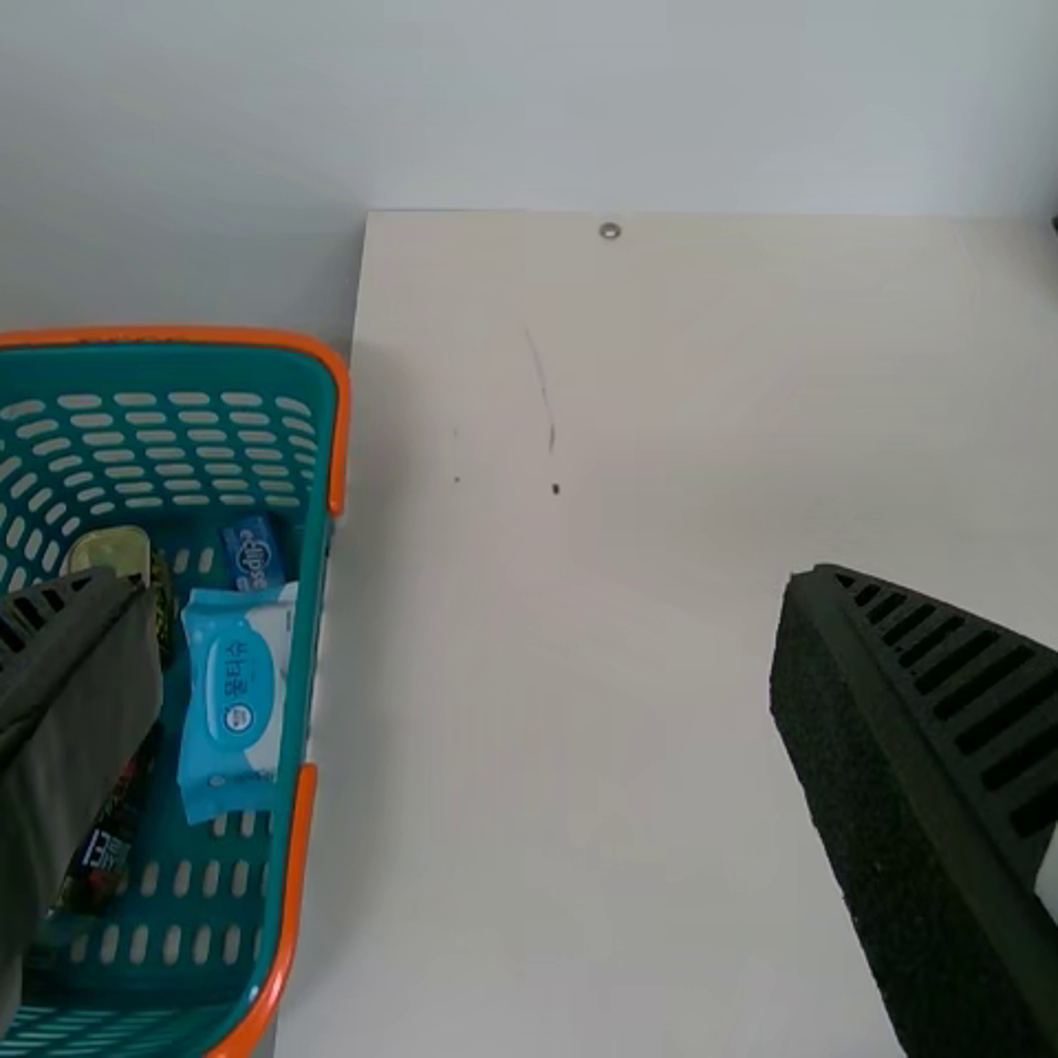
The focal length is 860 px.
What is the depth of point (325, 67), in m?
0.498
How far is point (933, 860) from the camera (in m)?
0.072
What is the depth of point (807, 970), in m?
0.390
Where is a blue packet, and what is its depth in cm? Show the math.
Location: (239, 629)
Edge pixels: (235, 810), (239, 592)
Apparent span = √((239 − 235)² + (810 − 592)²) = 218 px
True span ≈ 13.9 cm
Depth = focal length × true span ÷ apparent span = 860 × 13.9 ÷ 218 = 54.8 cm
